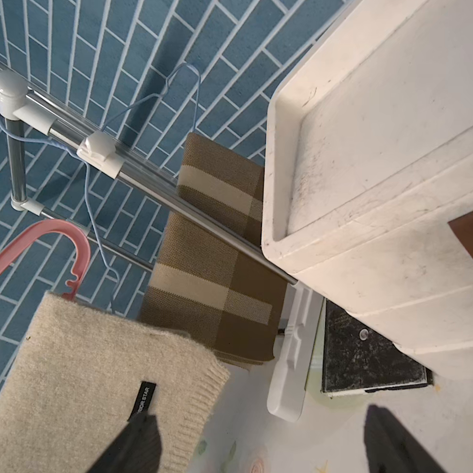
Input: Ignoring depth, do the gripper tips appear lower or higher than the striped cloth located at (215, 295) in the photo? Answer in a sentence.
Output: In the photo, the gripper tips appear lower than the striped cloth located at (215, 295).
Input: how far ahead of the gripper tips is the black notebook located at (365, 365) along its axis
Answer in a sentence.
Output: The approach-axis offset between the TCP and the black notebook located at (365, 365) is 24.0 centimetres.
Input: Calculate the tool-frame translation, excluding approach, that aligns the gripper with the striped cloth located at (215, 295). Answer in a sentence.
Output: The sideways and vertical offset from the gripper's axis to the striped cloth located at (215, 295) is 5.8 centimetres to the left and 19.1 centimetres down.
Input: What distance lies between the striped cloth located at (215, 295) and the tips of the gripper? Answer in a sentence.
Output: The distance separating the striped cloth located at (215, 295) from the fingertips is 37.7 centimetres.
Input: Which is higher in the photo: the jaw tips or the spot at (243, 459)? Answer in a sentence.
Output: In the photo, the jaw tips appear higher than the spot at (243, 459).
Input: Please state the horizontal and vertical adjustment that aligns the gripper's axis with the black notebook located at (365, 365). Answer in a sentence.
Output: In gripper coordinates, pointing the fingers straight at the black notebook located at (365, 365) calls for a shift of 14.1 centimetres to the right and 23.3 centimetres down.
